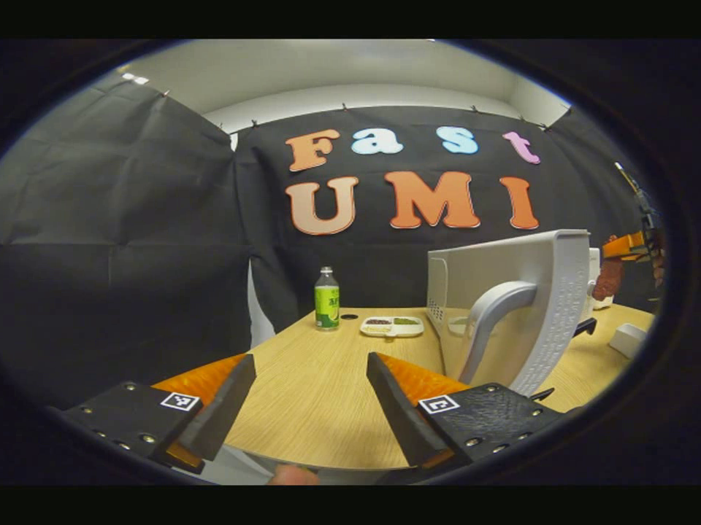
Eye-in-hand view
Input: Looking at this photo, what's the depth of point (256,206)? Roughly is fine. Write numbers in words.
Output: one hundred twelve centimetres
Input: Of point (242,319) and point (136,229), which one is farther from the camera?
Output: point (242,319)
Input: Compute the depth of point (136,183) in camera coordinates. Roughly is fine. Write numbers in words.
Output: forty-nine centimetres
